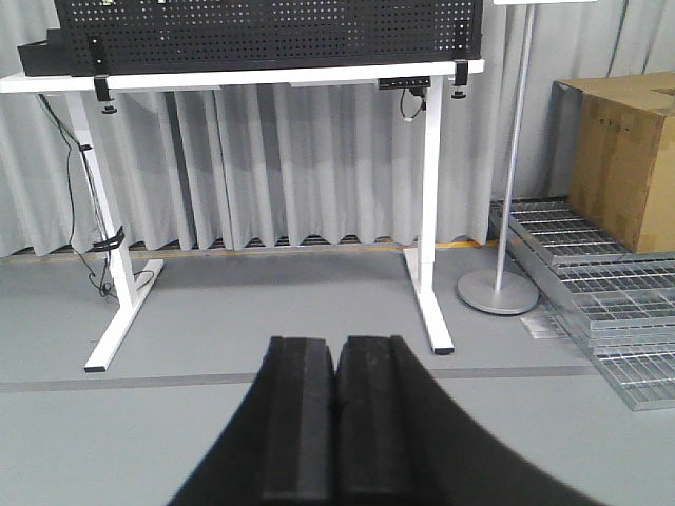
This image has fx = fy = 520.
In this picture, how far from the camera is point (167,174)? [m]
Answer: approximately 2.125 m
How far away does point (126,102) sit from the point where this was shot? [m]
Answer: approximately 1.984 m
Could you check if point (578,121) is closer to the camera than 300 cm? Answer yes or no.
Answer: yes
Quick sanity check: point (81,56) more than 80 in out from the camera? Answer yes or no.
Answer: no
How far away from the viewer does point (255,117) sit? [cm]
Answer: approximately 201.2 cm
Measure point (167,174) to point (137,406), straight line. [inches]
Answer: approximately 39.4 in
